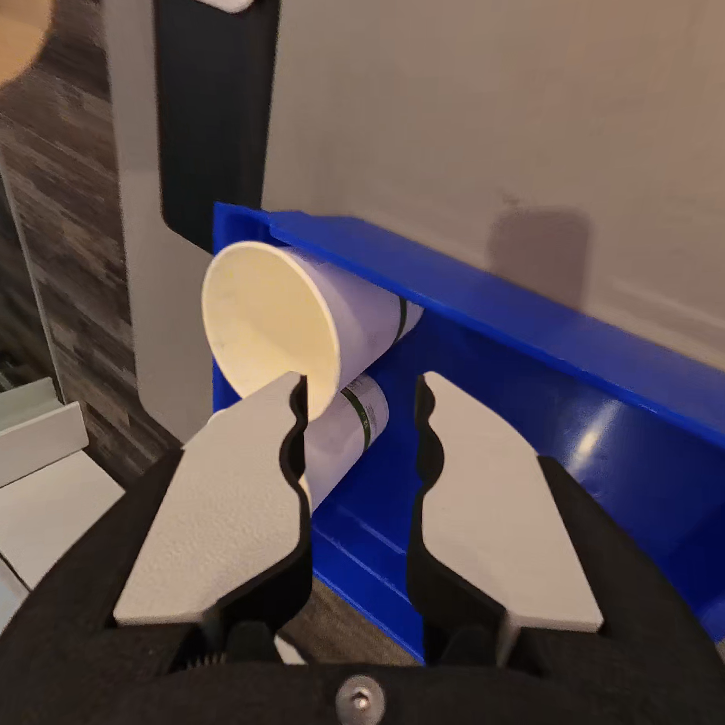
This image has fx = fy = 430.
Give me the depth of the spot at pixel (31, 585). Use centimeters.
Somewhere near 227.1 cm.
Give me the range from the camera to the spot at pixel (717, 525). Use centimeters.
The spot at pixel (717, 525) sits about 21.5 cm away.
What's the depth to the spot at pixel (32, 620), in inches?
Its depth is about 2.3 in.
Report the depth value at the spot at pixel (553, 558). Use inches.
Close to 2.7 in.
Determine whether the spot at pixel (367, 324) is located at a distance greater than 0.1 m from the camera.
yes
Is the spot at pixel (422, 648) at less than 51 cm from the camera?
yes
